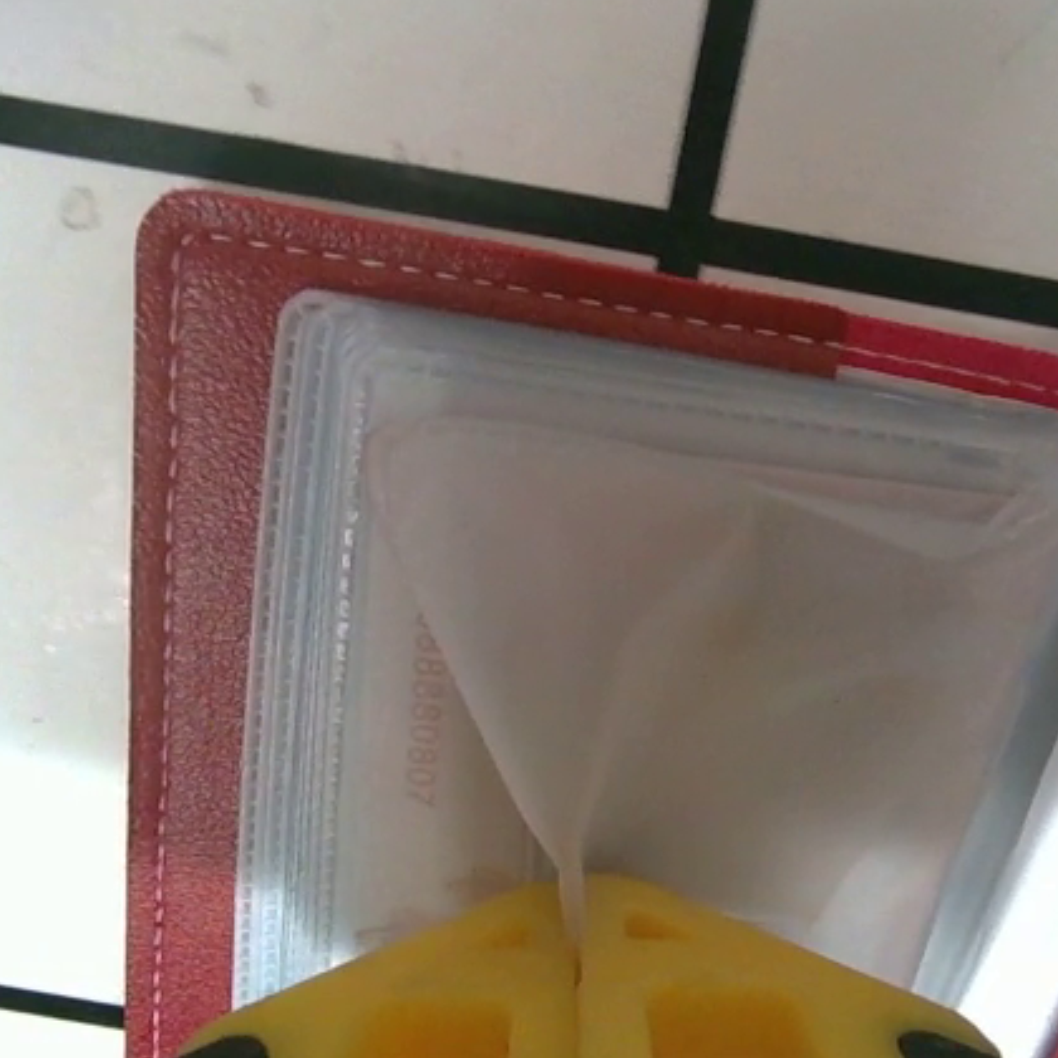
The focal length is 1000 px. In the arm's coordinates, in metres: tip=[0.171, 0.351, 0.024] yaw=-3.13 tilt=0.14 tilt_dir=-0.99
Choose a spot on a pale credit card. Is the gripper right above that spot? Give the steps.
Pale credit card: at (411, 736)
Where the gripper would land: (586, 843)
Gap right in the image ≈ -0.016 m
Gap up in the image ≈ 0.018 m
Image right, in the arm's axes = (cos(yaw), sin(yaw)) = (cos(-3.13), sin(-3.13)) = (-1.000, -0.012)
Image up, in the arm's axes = (-sin(yaw), cos(yaw)) = (0.012, -1.000)
Move = gap right × image right + gap up × image up = -0.016 × (-1.000, -0.012) + 0.018 × (0.012, -1.000) = (0.016, -0.018) m
Goal = tip + move = (0.171, 0.351) + (0.016, -0.018) = (0.187, 0.333) m
Length of the move = √(0.016² + (-0.018)²) = 0.024 m
Lined up (within 0.02 m)? 0.024 ≥ 0.02, so no
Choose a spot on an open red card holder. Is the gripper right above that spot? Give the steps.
Open red card holder: at (207, 585)
Where the gripper would land: (586, 843)
Gap right in the image ≈ -0.035 m
Gap up in the image ≈ 0.031 m
Image right, in the arm's axes = (cos(yaw), sin(yaw)) = (cos(-3.13), sin(-3.13)) = (-1.000, -0.012)
Image up, in the arm's axes = (-sin(yaw), cos(yaw)) = (0.012, -1.000)
Move = gap right × image right + gap up × image up = -0.035 × (-1.000, -0.012) + 0.031 × (0.012, -1.000) = (0.035, -0.031) m
Goal = tip + move = (0.171, 0.351) + (0.035, -0.031) = (0.206, 0.320) m
Length of the move = √(0.035² + (-0.031)²) = 0.047 m
Lined up (within 0.02 m)? 0.047 ≥ 0.02, so no
